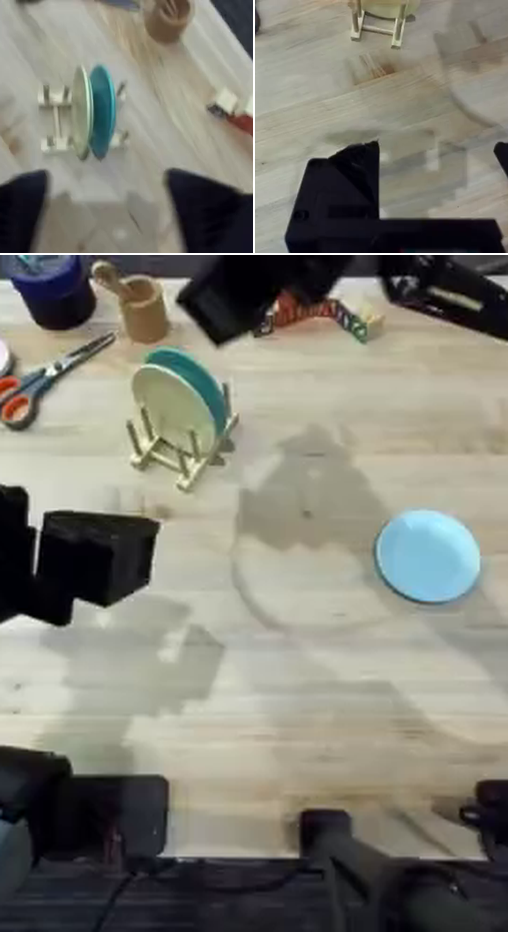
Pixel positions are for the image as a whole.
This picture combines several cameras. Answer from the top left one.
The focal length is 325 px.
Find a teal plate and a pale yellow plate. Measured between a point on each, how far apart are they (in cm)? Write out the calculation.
Teal plate: pixel (101, 108), depth ≈ 38.6 cm
Pale yellow plate: pixel (82, 112), depth ≈ 37.5 cm
Offset in the image plane ≈ 2.3 cm
Depth offset = 38.6 - 37.5 = 1.1 cm
Straight-line distance = √(offset in the image plane² + depth offset²) = √(2.3² + 1.1²) = 2.5 cm
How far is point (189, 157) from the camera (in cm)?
49.5
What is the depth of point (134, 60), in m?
0.505
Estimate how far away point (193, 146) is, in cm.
49.9
